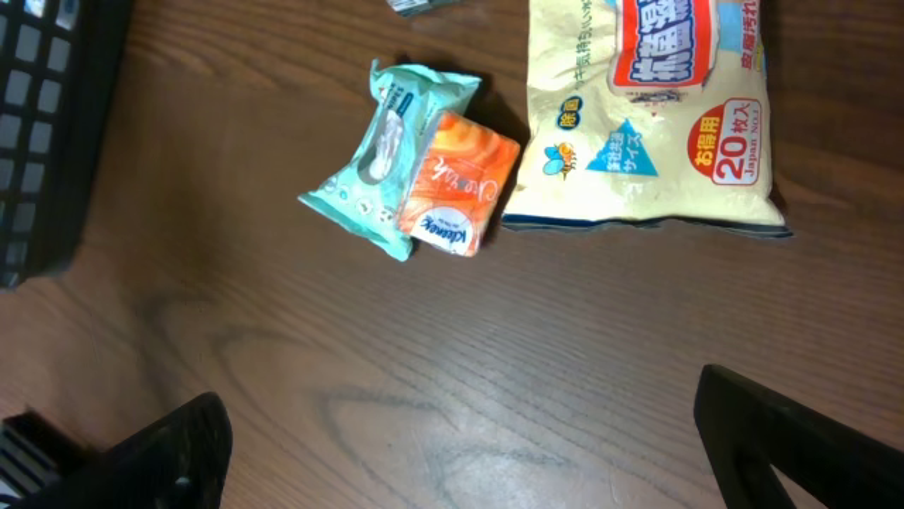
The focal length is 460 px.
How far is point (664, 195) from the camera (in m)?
0.22
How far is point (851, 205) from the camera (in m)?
0.22
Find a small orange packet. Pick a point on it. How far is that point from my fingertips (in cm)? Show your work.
Where the fingertips would meet: pixel (446, 421), depth ≈ 9.5 cm
Small orange packet: pixel (469, 157), depth ≈ 25.7 cm
Forward = object depth - fingertip depth = 25.7 - 9.5 = 16.2 cm
Right of the fingertips ≈ 1.2 cm
Down from the fingertips ≈ -8.8 cm
Total distance = √(forward² + right² + down²) = √(16.2² + 1.2² + (-8.8)²) = 18.5 cm
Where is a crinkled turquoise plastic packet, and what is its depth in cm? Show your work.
Position in the image: (359, 198)
Edges: (351, 233), (420, 65)
Apparent size = √((420 - 351)² + (233 - 65)²) = 182 px
Actual size ≈ 11.4 cm
Depth = focal length × actual size / apparent size = 460 × 11.4 / 182 = 28.8 cm
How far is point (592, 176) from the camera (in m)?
0.23
